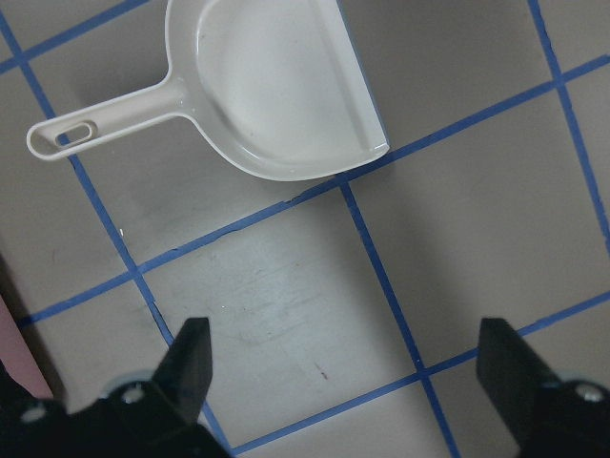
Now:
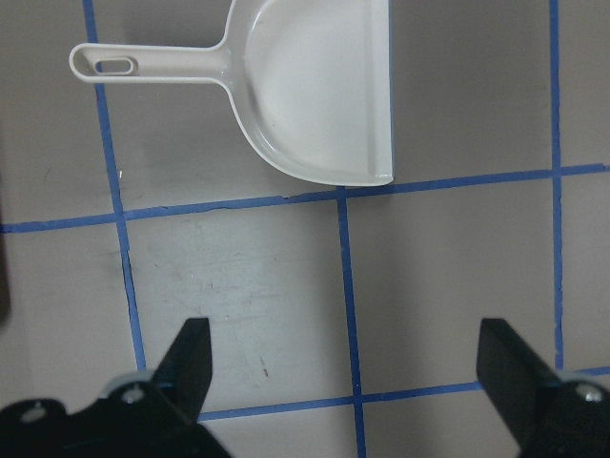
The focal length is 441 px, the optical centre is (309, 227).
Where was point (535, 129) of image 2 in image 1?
[521, 43]
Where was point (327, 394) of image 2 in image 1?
[390, 378]
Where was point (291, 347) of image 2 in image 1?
[341, 345]
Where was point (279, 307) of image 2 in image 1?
[317, 310]
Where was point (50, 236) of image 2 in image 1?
[78, 311]
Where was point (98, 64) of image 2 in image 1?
[58, 138]
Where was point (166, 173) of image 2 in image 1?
[163, 216]
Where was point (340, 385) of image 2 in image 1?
[401, 365]
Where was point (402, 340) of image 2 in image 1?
[449, 303]
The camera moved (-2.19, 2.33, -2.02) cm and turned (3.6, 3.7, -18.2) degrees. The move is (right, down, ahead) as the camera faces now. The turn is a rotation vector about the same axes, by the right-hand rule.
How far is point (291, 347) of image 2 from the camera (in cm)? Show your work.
Match in image 1: (341, 345)
Lens distortion: small
Corrected for the turn = (341, 345) rotated by (-3.6, -3.7, 18.2) degrees = (270, 374)
Parallax in y = 374 - 347 = 27 px
Pixels from centre = 374 - 227 = 147 px
Depth = (focal length * move down - pixels from centre * move ahead) / parallax = (441 * 2.33 - 147 * (-2.02)) / 27 = (1027.53 - (-296.94)) / 27 = 1324.47 / 27 = 49.1 cm
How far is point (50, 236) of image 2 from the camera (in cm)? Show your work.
Match in image 1: (78, 311)
Lens distortion: small
Corrected for the turn = (78, 311) rotated by (-3.6, -3.7, 18.2) degrees = (18, 258)
Parallax in x = 18 - 50 = -32 px
Pixels from centre = 18 - 309 = -291 px
Depth = (focal length * move right - pixels from centre * move ahead) / parallax = (441 * (-2.19) - (-291) * (-2.02)) / (-32) = (-965.79 - 587.82) / (-32) = -1553.61 / (-32) = 48.6 cm
